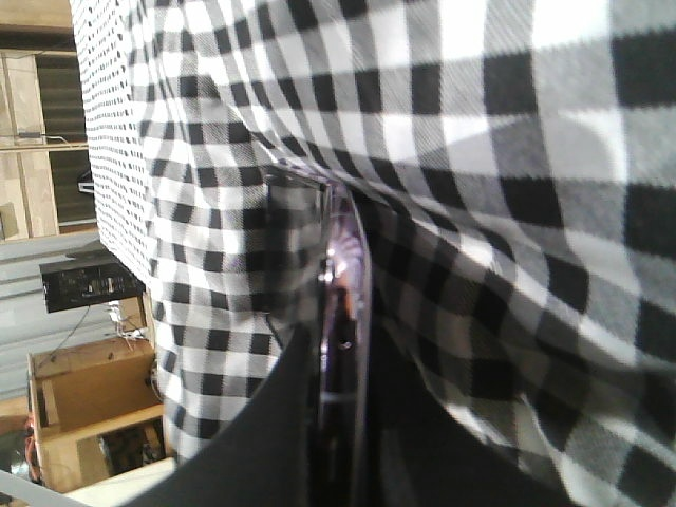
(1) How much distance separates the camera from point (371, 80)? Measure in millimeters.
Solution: Close to 122 mm.
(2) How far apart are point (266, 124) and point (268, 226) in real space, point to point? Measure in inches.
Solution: approx 2.0 in
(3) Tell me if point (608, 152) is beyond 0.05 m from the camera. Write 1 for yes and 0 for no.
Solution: 1
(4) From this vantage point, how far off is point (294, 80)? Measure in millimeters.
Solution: Its depth is about 152 mm.
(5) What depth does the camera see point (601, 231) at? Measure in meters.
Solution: Maybe 0.089 m.
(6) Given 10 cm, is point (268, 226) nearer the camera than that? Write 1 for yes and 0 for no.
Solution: 0
